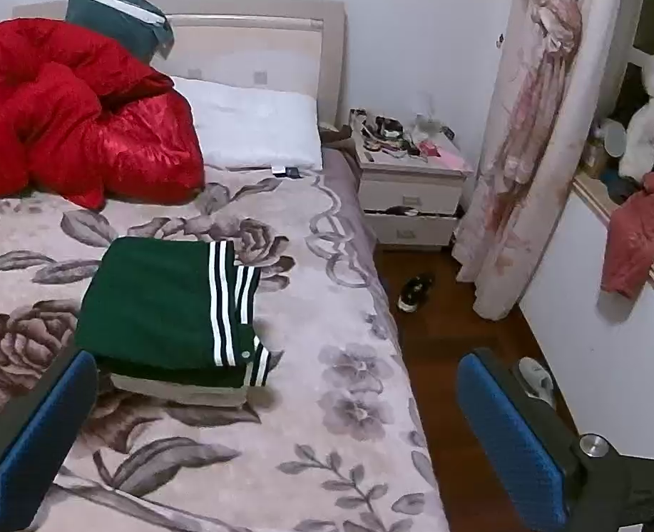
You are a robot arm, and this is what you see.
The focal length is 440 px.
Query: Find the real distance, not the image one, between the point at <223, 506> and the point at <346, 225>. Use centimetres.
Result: ~103.4 centimetres.
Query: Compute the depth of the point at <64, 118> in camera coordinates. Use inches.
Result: ~49.3 inches.
